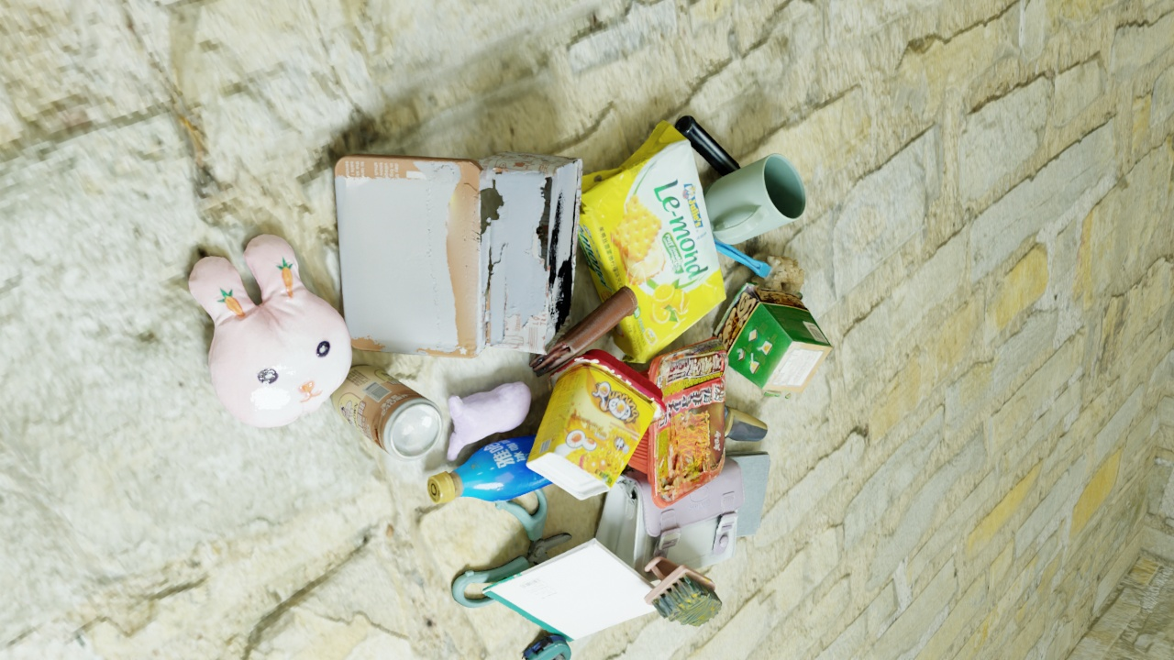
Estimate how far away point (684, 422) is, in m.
0.995
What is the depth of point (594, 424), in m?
0.832
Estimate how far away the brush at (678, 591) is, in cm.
103.0
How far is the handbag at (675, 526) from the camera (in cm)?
110.4
